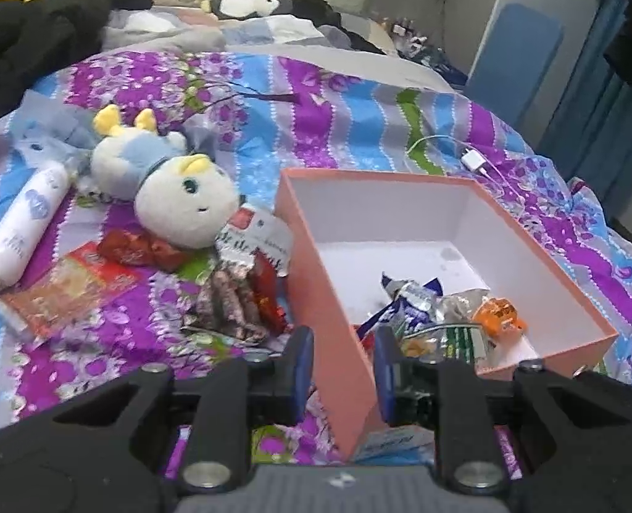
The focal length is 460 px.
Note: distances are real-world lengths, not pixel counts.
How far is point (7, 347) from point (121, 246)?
18.8cm

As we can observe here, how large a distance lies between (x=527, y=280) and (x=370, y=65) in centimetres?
85.1

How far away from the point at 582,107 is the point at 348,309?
7.710 feet

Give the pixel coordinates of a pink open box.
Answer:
[580,338]

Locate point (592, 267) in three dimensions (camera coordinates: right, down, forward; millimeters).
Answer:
(501, 26, 734)

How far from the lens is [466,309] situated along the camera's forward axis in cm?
54.6

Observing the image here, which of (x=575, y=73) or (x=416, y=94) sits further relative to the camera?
(x=575, y=73)

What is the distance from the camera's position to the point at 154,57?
2.500ft

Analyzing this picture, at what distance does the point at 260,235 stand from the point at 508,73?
1693 mm

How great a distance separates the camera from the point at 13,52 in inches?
27.02

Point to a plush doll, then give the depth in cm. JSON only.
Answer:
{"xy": [179, 188], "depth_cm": 53.2}

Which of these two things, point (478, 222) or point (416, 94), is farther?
point (416, 94)

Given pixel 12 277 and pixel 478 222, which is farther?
pixel 478 222

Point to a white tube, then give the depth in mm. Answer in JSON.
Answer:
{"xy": [27, 224], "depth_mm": 482}

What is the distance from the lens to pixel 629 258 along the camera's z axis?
784mm

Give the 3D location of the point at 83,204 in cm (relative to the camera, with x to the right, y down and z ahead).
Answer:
(-33.5, -7.0, 60.1)

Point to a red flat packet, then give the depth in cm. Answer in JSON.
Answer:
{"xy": [68, 291], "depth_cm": 47.5}

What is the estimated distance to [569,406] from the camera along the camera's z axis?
8.4 cm

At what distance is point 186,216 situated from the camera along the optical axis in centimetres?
53.1

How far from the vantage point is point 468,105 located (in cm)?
100.2

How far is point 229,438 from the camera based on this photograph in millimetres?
72
